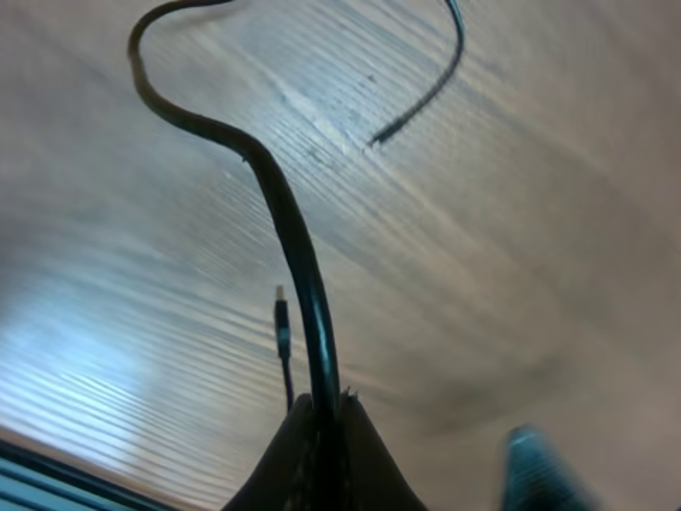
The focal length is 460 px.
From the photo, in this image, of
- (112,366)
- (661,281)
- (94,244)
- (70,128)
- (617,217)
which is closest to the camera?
(70,128)

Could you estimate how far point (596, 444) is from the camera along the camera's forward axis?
0.530 m

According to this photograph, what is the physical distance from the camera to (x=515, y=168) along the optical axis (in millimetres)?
415

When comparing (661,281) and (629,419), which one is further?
(629,419)

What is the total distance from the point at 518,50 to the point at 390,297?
237 mm

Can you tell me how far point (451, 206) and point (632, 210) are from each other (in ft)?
0.642

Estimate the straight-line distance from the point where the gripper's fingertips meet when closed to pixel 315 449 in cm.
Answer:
2.0

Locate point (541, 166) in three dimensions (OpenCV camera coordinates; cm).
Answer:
(18.3, -8.1, 42.1)

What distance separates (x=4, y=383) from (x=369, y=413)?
0.314 m

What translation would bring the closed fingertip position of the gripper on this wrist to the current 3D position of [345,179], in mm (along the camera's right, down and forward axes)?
(6, -97, 287)

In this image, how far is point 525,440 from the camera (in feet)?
0.986

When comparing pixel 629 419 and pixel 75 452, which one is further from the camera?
pixel 629 419

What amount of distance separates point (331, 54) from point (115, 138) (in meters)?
0.173

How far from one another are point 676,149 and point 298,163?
37.2 cm

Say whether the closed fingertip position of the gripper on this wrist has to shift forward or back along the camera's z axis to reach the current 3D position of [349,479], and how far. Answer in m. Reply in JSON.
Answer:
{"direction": "back", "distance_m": 0.033}

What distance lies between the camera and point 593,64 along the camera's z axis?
407 millimetres

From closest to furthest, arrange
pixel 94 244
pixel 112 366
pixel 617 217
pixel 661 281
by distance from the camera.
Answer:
pixel 94 244 → pixel 112 366 → pixel 617 217 → pixel 661 281

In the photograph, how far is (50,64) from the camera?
12.37 inches

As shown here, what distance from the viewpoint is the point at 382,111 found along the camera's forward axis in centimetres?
37.4

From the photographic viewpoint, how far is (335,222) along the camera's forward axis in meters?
0.390

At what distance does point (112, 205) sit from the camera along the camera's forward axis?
347mm

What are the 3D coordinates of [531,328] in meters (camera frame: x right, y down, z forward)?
(0.192, 0.074, 0.465)

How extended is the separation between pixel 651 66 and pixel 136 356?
1.721 feet

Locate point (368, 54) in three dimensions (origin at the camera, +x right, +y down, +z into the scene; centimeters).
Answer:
(2.1, -15.7, 36.0)

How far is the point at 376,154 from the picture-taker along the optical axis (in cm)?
38.2

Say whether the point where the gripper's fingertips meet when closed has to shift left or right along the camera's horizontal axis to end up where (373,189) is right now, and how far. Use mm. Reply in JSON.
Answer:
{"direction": "right", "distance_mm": 30}
